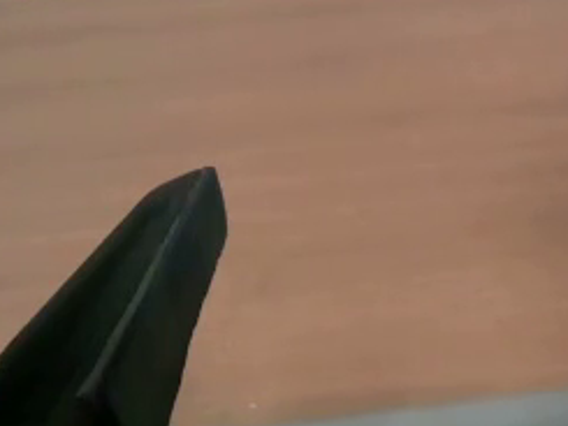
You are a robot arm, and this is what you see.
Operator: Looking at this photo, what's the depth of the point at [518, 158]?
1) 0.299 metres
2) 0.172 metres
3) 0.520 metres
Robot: 3
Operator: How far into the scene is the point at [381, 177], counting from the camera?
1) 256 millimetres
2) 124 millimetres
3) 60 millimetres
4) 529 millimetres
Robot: 4
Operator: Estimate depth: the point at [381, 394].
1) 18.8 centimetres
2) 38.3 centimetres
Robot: 2
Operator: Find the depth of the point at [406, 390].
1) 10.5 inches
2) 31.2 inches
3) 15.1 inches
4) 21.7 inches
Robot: 3
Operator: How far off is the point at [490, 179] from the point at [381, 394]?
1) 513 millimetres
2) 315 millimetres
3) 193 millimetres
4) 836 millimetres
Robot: 3
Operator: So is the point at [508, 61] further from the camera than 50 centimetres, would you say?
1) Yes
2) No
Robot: 1
